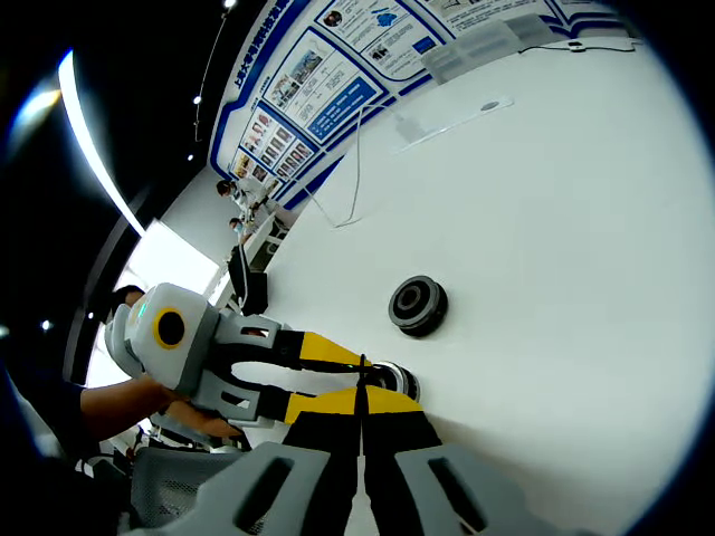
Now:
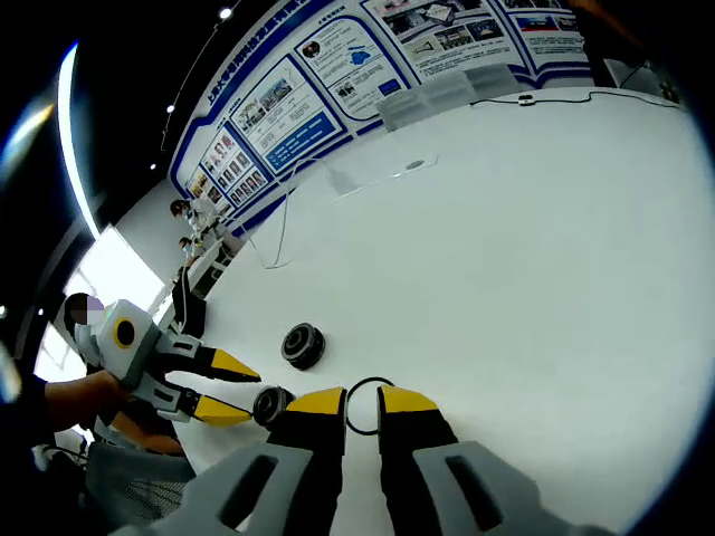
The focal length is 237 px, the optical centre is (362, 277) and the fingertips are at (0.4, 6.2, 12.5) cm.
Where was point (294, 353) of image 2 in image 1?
[412, 316]
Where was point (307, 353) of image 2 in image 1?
[431, 315]
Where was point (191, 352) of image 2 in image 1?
[268, 339]
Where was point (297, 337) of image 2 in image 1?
[414, 295]
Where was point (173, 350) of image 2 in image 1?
[241, 338]
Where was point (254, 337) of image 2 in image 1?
[331, 304]
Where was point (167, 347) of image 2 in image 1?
[231, 336]
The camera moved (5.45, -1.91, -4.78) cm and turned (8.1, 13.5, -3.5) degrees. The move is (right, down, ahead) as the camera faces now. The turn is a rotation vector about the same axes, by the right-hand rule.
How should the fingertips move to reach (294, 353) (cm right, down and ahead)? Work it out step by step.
In image 1: (412, 316)
Lens distortion: too large to triangulate
Estimated depth ≈ 19.7 cm
Right of the camera ≈ -6.0 cm
Down from the camera ≈ 6.8 cm
Offset = (right, down, depth) - fingertips = (-6.0, 6.8, 19.7) - (0.4, 6.2, 12.5) = (-6.4, 0.6, 7.2) cm
Between the fingers? no
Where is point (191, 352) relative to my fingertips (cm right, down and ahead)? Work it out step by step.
In image 1: (268, 339)
Lens distortion: too large to triangulate
Estimated depth ≈ 17.3 cm
Right of the camera ≈ -16.1 cm
Down from the camera ≈ 7.1 cm
Offset = (right, down, depth) - fingertips = (-16.1, 7.1, 17.3) - (0.4, 6.2, 12.5) = (-16.5, 0.9, 4.8) cm
Between the fingers? no
